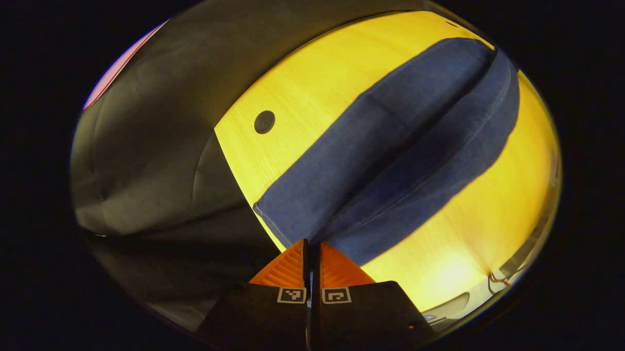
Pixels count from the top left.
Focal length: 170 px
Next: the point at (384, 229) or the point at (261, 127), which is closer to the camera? The point at (384, 229).
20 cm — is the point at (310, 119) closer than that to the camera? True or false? False.
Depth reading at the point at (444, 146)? 18.1 cm.
